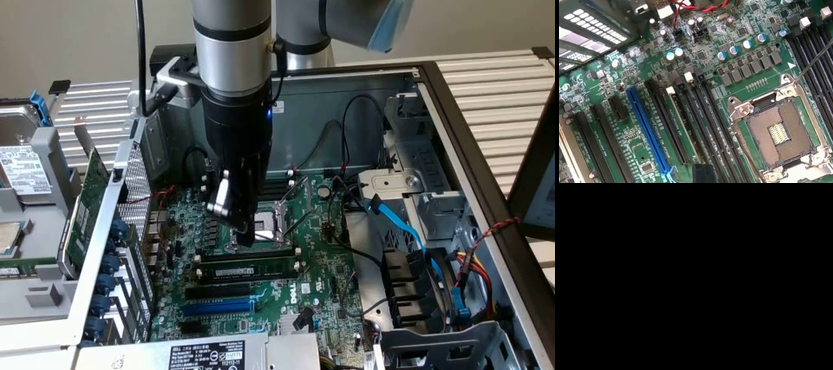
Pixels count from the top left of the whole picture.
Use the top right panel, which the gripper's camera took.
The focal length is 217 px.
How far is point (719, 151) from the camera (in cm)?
21.2
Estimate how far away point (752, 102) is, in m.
0.210
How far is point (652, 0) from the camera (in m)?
0.198
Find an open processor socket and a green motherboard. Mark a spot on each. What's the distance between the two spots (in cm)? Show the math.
Open processor socket: pixel (780, 134), depth ≈ 21.2 cm
Green motherboard: pixel (752, 76), depth ≈ 21.4 cm
Offset in the image plane ≈ 6.3 cm
Depth offset = 21.4 - 21.2 = 0.2 cm
Total distance = sqrt(offset in the image plane^2 + depth offset^2) = sqrt(6.3^2 + 0.2^2) = 6.3 cm
